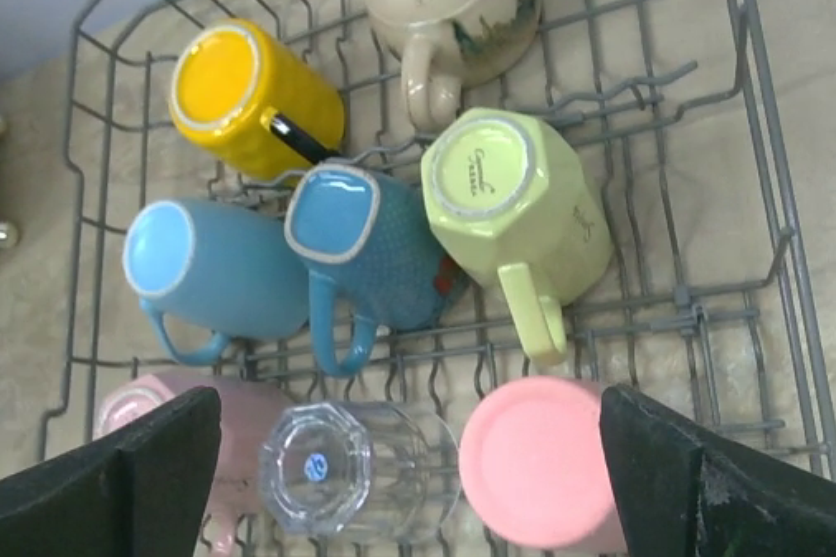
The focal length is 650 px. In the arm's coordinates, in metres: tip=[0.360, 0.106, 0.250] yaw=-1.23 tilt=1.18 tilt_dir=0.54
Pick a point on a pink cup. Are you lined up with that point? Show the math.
Pink cup: at (532, 470)
Spot straight below the gripper: (527, 431)
Error right in the picture ~ 0.001 m
Error up in the picture ~ -0.013 m
Picture right, in the arm's axes = (cos(yaw), sin(yaw)) = (cos(-1.23), sin(-1.23)) = (0.334, -0.942)
Picture up, in the arm's axes = (-sin(yaw), cos(yaw)) = (0.942, 0.334)
Move = error right * picture right + error up * picture up = 0.001 * (0.334, -0.942) + (-0.013) * (0.942, 0.334) = (-0.012, -0.005) m
New position = tip + move = (0.360, 0.106) + (-0.012, -0.005) = (0.348, 0.101) m
Length of the move = sqrt((-0.012)**2 + (-0.005)**2) = 0.013 m
Lined up (within 0.02 m)? 0.013 < 0.02, so yes
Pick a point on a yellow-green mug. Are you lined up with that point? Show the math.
Yellow-green mug: at (511, 205)
Spot straight below the gripper: (527, 431)
Error right in the picture ~ -0.008 m
Error up in the picture ~ 0.096 m
Picture right, in the arm's axes = (cos(yaw), sin(yaw)) = (cos(-1.23), sin(-1.23)) = (0.334, -0.942)
Picture up, in the arm's axes = (-sin(yaw), cos(yaw)) = (0.942, 0.334)
Move = error right * picture right + error up * picture up = -0.008 * (0.334, -0.942) + 0.096 * (0.942, 0.334) = (0.088, 0.040) m
New position = tip + move = (0.360, 0.106) + (0.088, 0.040) = (0.448, 0.146) m
Length of the move = sqrt(0.088**2 + 0.040**2) = 0.097 m
Lined up (within 0.02 m)? 0.097 >= 0.02, so no
